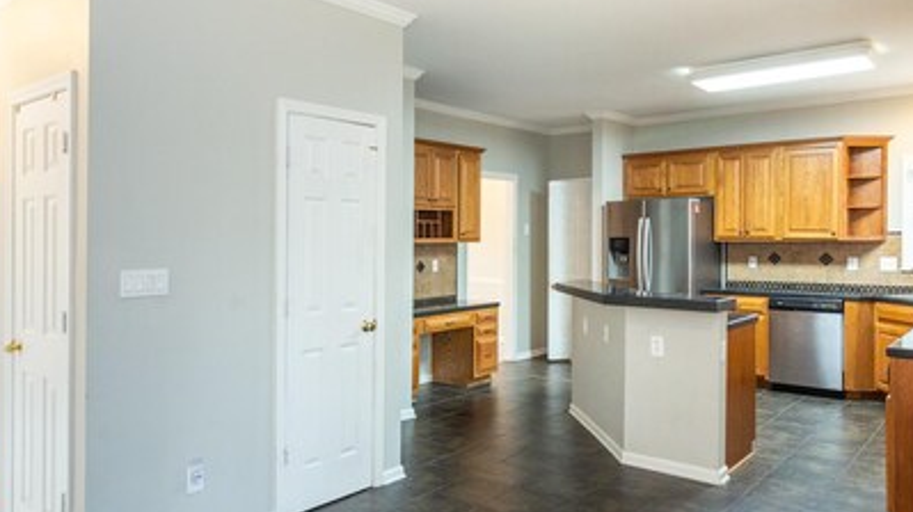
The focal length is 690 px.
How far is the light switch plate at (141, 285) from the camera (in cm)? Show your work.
Endpoints: (119, 284), (170, 282)
Real span ~ 21.7 cm
Span in pixels = sqrt((170 - 119)**2 + (284 - 282)**2) = 51 px
Distance = focal length * real span / span in pixels = 690 * 21.7 / 51 = 293.6 cm
